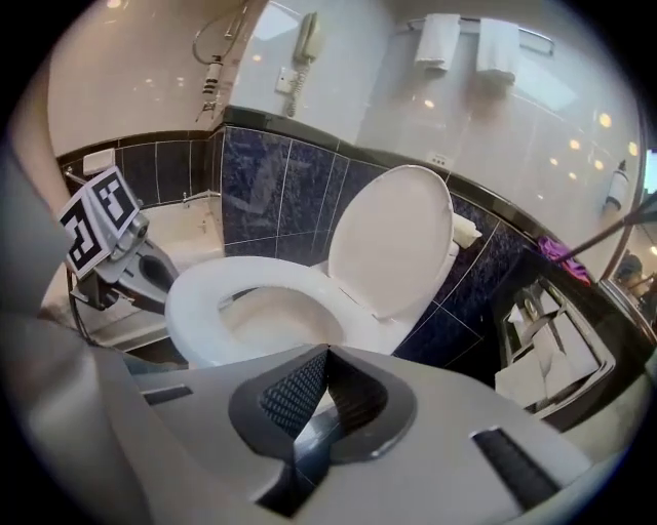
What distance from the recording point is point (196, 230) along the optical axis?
0.66 meters

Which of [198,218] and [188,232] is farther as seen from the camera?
[198,218]

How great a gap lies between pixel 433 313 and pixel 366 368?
2.212 feet

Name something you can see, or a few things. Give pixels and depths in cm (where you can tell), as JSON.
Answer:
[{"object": "seat", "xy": [196, 308]}, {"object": "lid", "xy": [396, 241], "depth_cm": 41.8}]

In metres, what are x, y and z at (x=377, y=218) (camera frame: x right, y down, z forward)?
(0.146, -0.147, 0.450)

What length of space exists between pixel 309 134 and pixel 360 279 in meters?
0.57

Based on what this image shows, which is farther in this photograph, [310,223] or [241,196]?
[310,223]

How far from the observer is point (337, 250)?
1.775 feet

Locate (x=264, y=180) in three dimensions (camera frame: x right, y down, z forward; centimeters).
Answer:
(-23.3, -31.1, 49.4)

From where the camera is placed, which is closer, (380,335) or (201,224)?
(380,335)

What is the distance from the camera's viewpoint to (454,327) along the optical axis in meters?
0.52

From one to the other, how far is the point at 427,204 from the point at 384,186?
14.0 centimetres

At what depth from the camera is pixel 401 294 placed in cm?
40.6

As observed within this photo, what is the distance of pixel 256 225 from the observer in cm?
57.8

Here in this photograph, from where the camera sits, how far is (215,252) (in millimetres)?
556

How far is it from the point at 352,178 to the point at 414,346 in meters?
0.89

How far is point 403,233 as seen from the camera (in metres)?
0.40

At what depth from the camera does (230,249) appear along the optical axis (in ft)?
1.83
